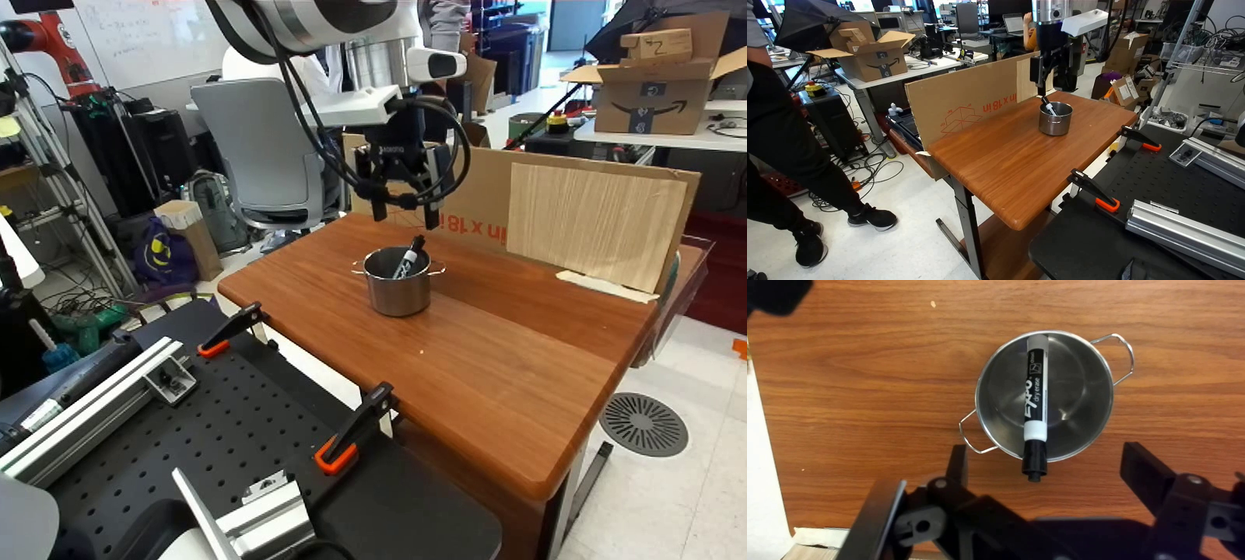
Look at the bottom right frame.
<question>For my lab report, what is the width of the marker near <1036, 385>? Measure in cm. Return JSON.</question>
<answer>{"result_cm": 1.6}</answer>
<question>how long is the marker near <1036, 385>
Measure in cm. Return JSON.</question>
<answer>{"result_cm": 10.3}</answer>
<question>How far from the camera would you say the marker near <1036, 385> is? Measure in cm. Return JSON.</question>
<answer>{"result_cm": 20.9}</answer>
